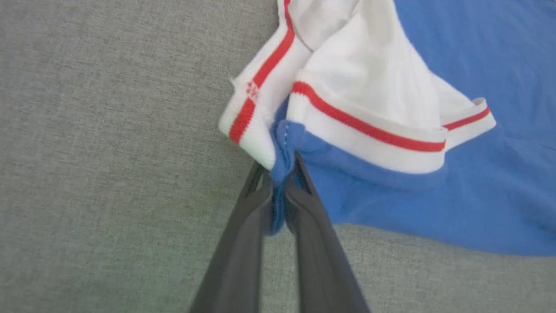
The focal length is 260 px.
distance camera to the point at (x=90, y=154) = 12 cm
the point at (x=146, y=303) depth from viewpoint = 12 cm
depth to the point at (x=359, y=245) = 14 cm
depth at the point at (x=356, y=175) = 12 cm
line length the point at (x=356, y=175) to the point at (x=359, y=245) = 5 cm
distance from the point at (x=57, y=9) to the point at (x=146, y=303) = 16 cm
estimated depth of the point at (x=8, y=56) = 11 cm
